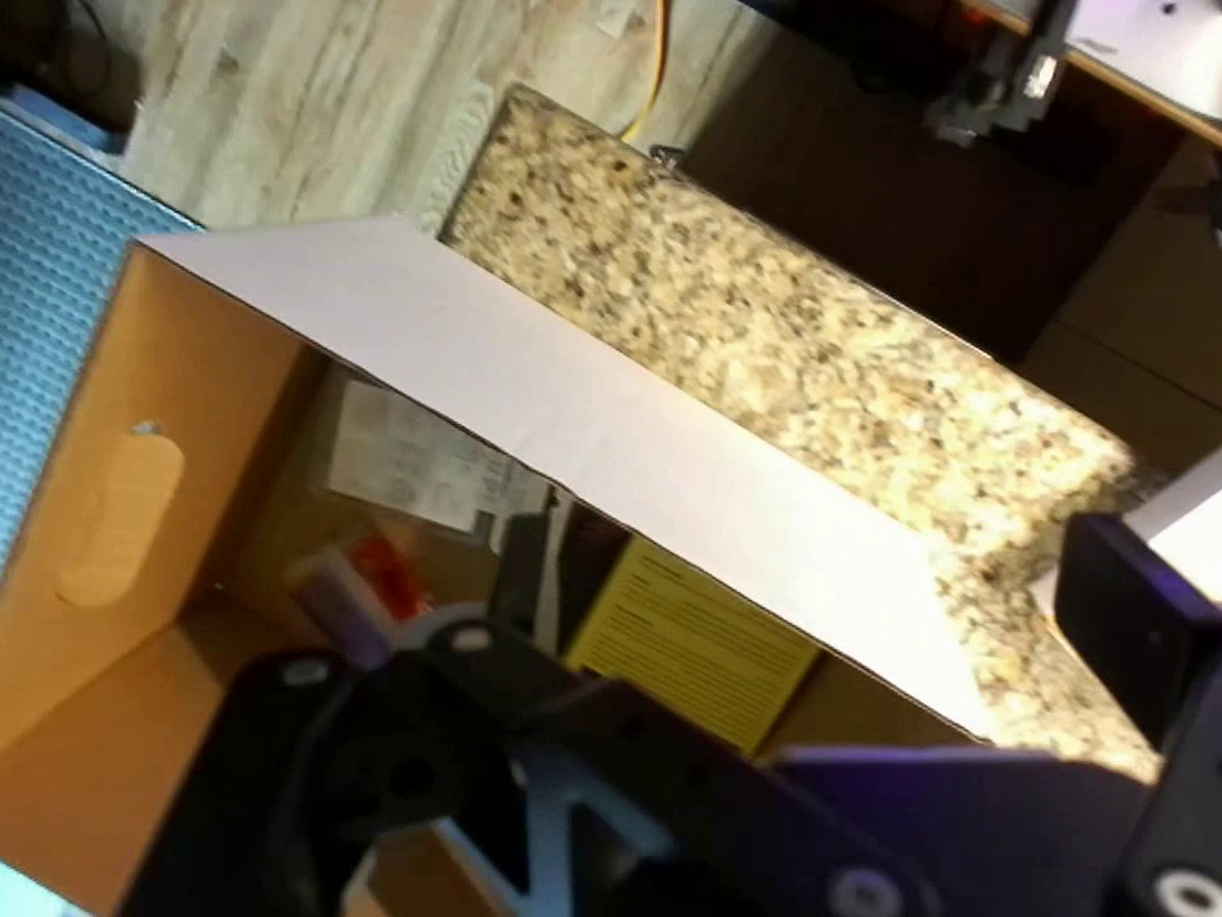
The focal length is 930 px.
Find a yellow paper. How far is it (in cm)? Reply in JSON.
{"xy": [695, 636], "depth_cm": 60.0}
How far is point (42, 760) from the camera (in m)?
0.496
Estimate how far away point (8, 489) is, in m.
1.707
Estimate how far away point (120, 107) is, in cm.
149.3
